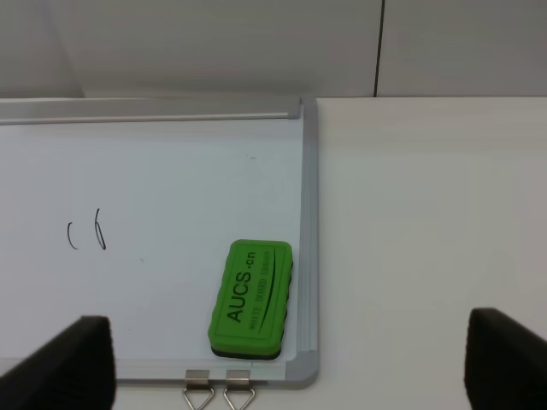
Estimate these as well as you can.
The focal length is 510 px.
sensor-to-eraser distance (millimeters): 424
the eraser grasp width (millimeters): 57
